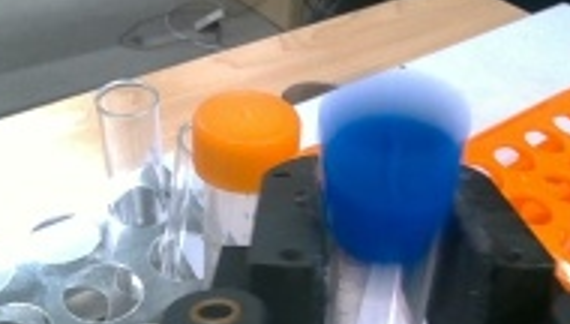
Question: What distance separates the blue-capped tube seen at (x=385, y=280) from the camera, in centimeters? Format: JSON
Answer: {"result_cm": 9.0}

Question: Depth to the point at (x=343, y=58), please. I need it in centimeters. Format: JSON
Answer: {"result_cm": 45.9}

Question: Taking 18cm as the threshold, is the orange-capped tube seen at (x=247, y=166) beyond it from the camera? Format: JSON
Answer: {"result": false}

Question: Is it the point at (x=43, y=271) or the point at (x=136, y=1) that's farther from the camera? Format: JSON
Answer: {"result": "point at (x=136, y=1)"}

